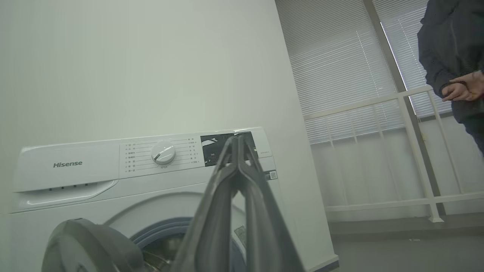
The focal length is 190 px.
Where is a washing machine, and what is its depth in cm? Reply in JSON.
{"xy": [126, 183], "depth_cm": 40.7}
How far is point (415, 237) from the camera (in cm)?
126.6
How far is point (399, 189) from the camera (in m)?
1.480
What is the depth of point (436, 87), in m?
0.840
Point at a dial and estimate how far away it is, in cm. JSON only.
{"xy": [163, 148], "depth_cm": 44.3}
